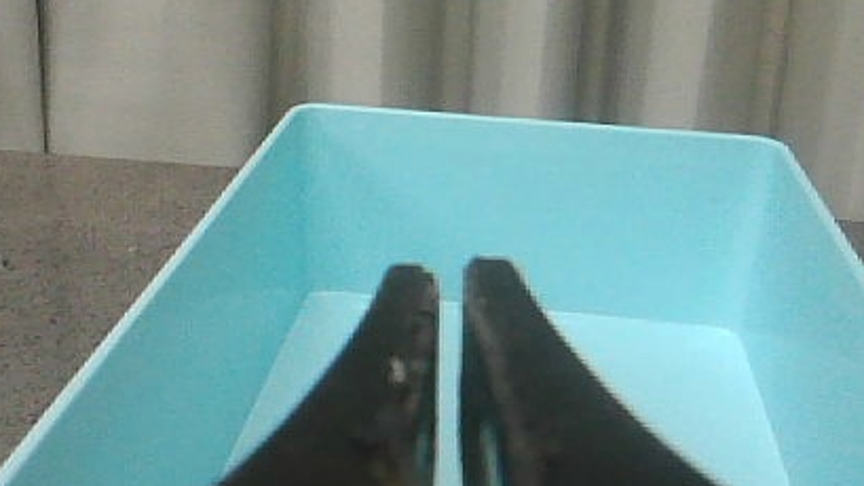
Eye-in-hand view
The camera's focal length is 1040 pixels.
- Along the approach axis, how far is the large matte turquoise-blue rectangular box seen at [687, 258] ahead of the jaws?
A: 35.9 cm
B: 3.9 cm
C: 17.2 cm
D: 8.2 cm
- A
- how far sideways is the large matte turquoise-blue rectangular box from the tool tip
A: 12.5 cm to the right
B: 12.5 cm to the left
- A
